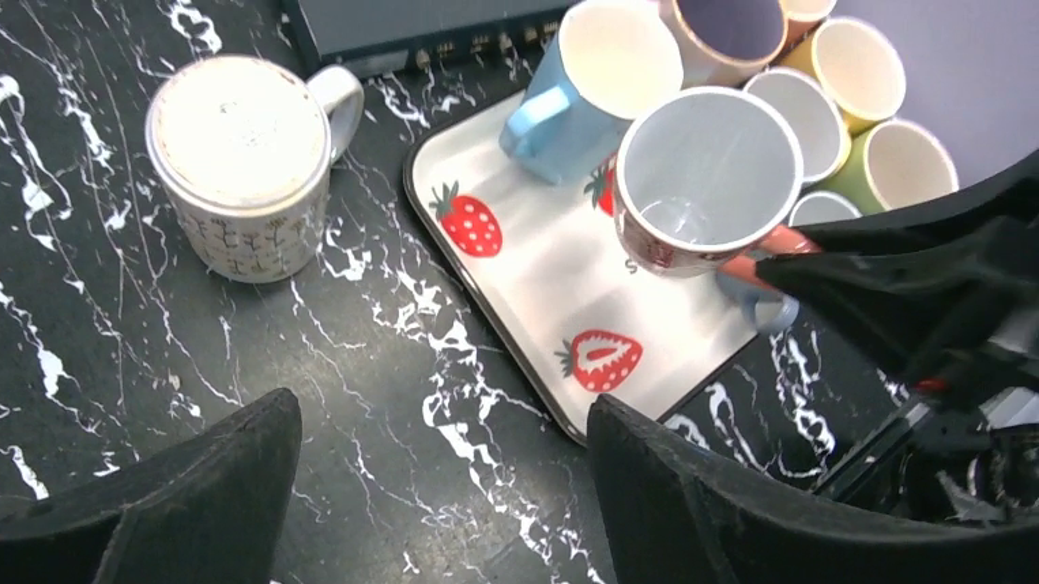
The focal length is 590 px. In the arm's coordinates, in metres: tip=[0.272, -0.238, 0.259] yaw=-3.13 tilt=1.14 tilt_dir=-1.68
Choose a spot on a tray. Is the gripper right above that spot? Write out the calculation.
Tray: at (612, 330)
Spot straight below the gripper: (346, 449)
Offset right in the picture ≈ 0.189 m
Offset up in the picture ≈ 0.089 m
Picture right, in the arm's axes = (cos(yaw), sin(yaw)) = (cos(-3.13), sin(-3.13)) = (-1.000, -0.012)
Picture up, in the arm's axes = (-sin(yaw), cos(yaw)) = (0.012, -1.000)
Move = offset right · picture right + offset up · picture up = 0.189 · (-1.000, -0.012) + 0.089 · (0.012, -1.000) = (-0.188, -0.091) m
Target = tip + move = (0.272, -0.238) + (-0.188, -0.091) = (0.084, -0.329) m
Distance to move = √((-0.188)² + (-0.091)²) = 0.209 m
Lined up (within 0.02 m)? 0.209 ≥ 0.02, so no
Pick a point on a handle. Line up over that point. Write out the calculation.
Handle: at (548, 105)
Spot straight below the gripper: (346, 449)
Offset right in the picture ≈ 0.096 m
Offset up in the picture ≈ 0.192 m
Picture right, in the arm's axes = (cos(yaw), sin(yaw)) = (cos(-3.13), sin(-3.13)) = (-1.000, -0.012)
Picture up, in the arm's axes = (-sin(yaw), cos(yaw)) = (0.012, -1.000)
Move = offset right · picture right + offset up · picture up = 0.096 · (-1.000, -0.012) + 0.192 · (0.012, -1.000) = (-0.094, -0.193) m
Target = tip + move = (0.272, -0.238) + (-0.094, -0.193) = (0.178, -0.431) m
Distance to move = √((-0.094)² + (-0.193)²) = 0.215 m
Lined up before moving (within 0.02 m)? 0.215 ≥ 0.02, so no
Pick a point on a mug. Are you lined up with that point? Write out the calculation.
Mug: at (251, 128)
Spot straight below the gripper: (346, 449)
Offset right in the picture ≈ -0.064 m
Offset up in the picture ≈ 0.146 m
Picture right, in the arm's axes = (cos(yaw), sin(yaw)) = (cos(-3.13), sin(-3.13)) = (-1.000, -0.012)
Picture up, in the arm's axes = (-sin(yaw), cos(yaw)) = (0.012, -1.000)
Move = offset right · picture right + offset up · picture up = -0.064 · (-1.000, -0.012) + 0.146 · (0.012, -1.000) = (0.066, -0.145) m
Target = tip + move = (0.272, -0.238) + (0.066, -0.145) = (0.338, -0.383) m
Distance to move = √(0.066² + (-0.145)²) = 0.159 m
Lined up (within 0.02 m)? 0.159 ≥ 0.02, so no
